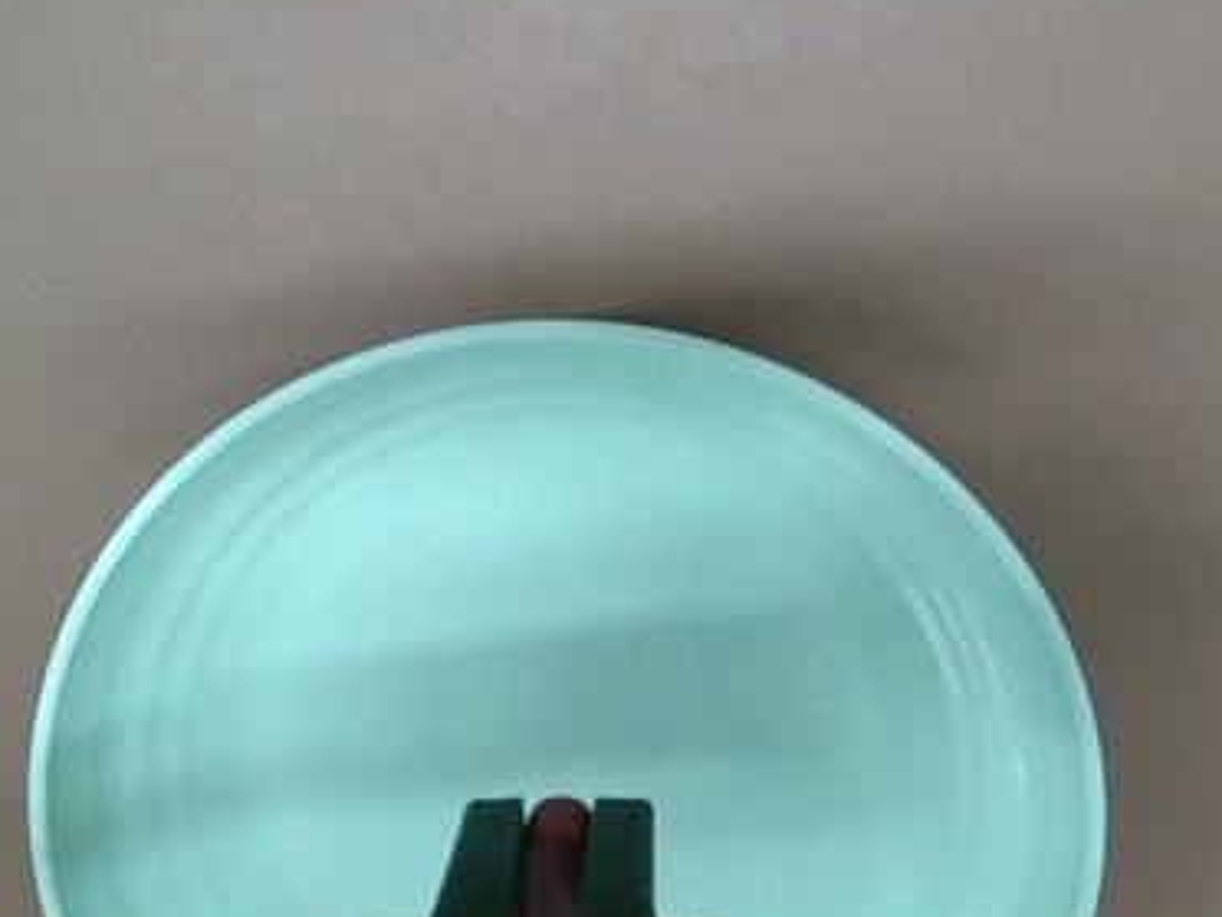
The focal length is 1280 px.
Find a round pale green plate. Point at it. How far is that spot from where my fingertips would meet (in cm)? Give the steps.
Where the fingertips would meet: at (554, 873), depth ≈ 16.4 cm
Round pale green plate: at (533, 560), depth ≈ 24.1 cm
Forward = object depth - fingertip depth = 24.1 - 16.4 = 7.7 cm
Right of the fingertips ≈ -0.9 cm
Down from the fingertips ≈ -3.0 cm
Straight-line distance = √(forward² + right² + down²) = √(7.7² + (-0.9)² + (-3.0)²) = 8.3 cm
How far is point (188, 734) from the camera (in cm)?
24.3
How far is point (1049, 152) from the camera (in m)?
0.235
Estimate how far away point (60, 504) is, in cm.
24.7
